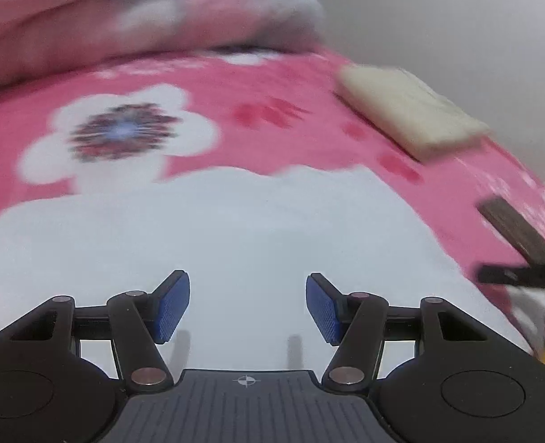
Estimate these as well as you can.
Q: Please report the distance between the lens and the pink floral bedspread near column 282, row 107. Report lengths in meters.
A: 0.501
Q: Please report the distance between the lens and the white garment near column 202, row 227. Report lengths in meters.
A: 0.265
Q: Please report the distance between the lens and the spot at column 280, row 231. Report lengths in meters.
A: 0.276
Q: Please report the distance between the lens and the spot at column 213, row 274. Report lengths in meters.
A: 0.234
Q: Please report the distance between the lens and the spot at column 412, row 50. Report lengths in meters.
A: 1.348
